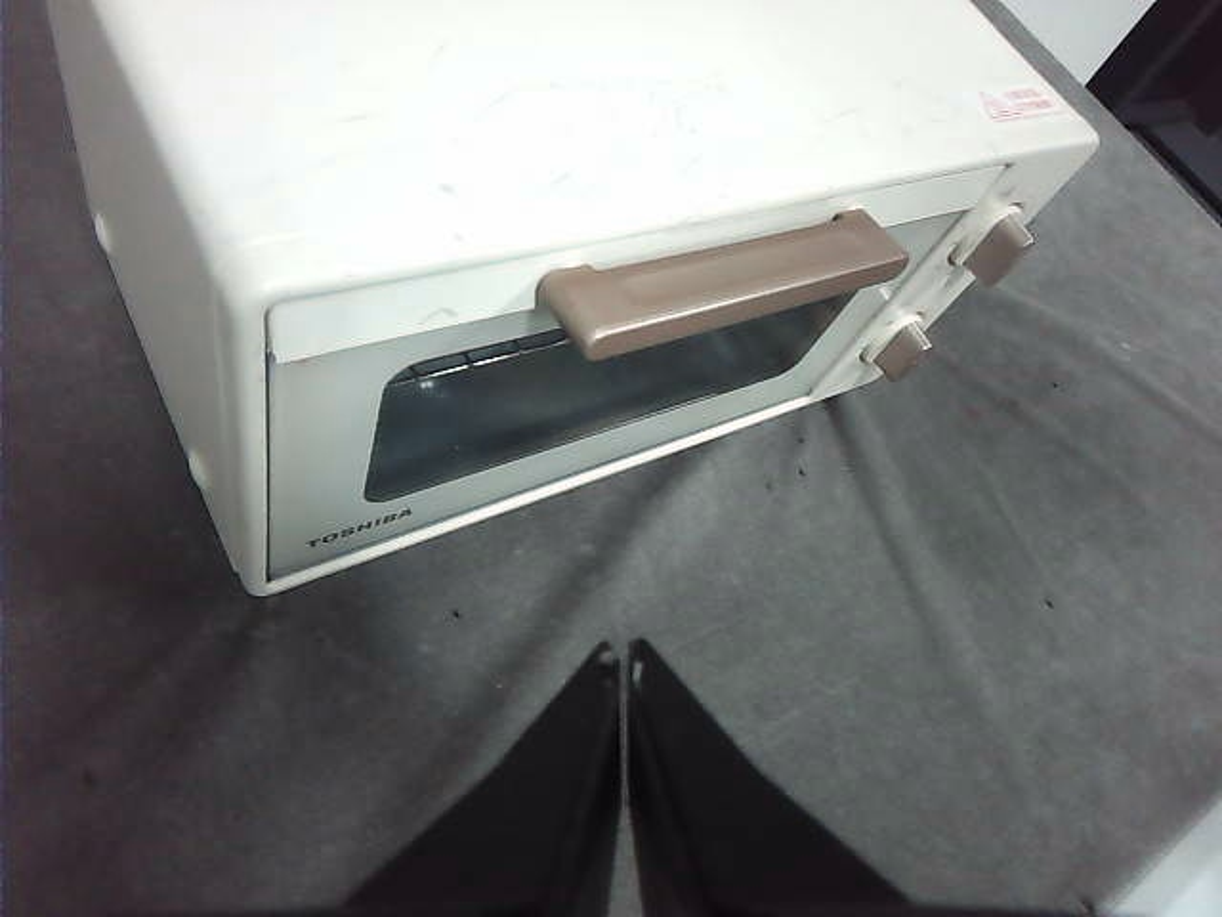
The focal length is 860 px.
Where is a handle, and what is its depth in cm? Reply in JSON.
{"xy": [634, 306], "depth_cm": 24.7}
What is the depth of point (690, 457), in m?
0.48
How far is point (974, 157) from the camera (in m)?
0.33
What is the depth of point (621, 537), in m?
0.44
